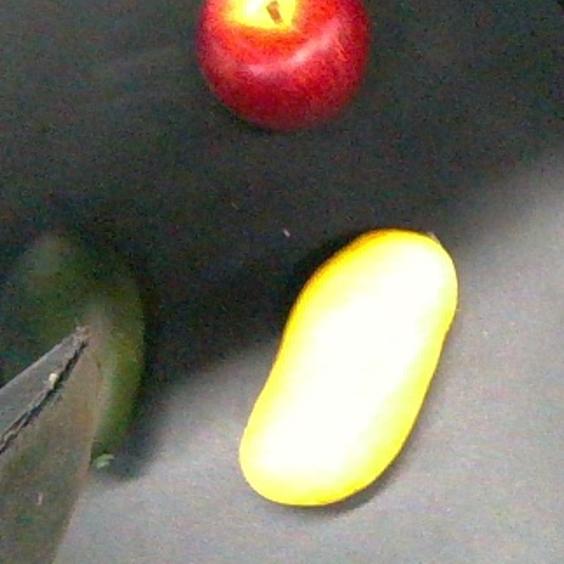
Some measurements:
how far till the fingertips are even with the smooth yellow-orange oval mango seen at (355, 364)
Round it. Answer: Around 0.12 m
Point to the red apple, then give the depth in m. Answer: (280, 39), 0.30 m
